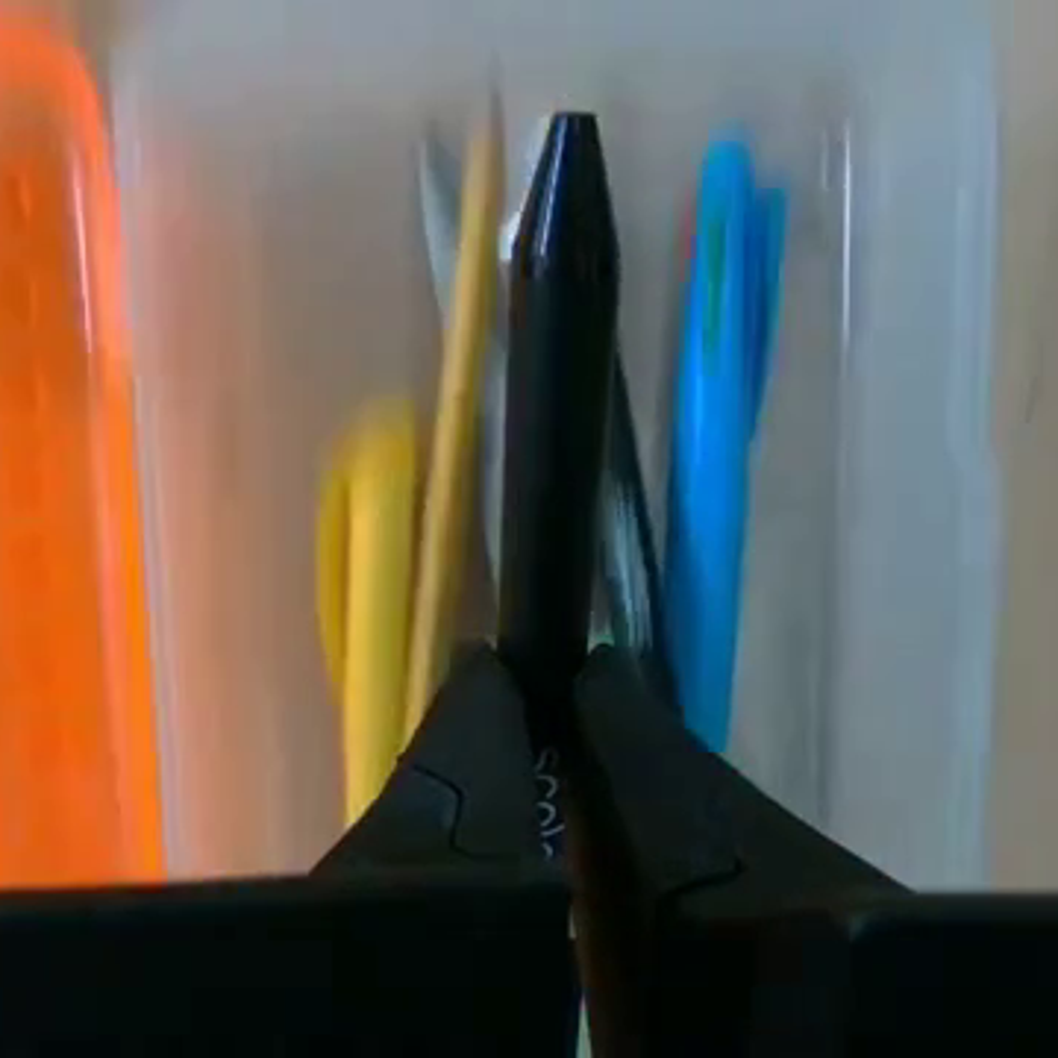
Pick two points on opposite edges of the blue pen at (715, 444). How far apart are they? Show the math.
Physical span: about 1.4 cm
Opposite edges: (673, 440), (749, 448)
Span in the image = sqrt((749 - 673)^2 + (448 - 440)^2) = 76 px
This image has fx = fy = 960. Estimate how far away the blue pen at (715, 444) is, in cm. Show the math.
Depth = focal length * physical span / span in the image = 960 * 1.4 / 76 = 17.7 cm
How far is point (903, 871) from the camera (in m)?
0.19
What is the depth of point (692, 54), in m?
0.17
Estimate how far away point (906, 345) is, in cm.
17.9
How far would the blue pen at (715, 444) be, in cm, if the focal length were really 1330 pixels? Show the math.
Depth = focal length * physical span / span in the image = 1330 * 1.4 / 76 = 24.5 cm
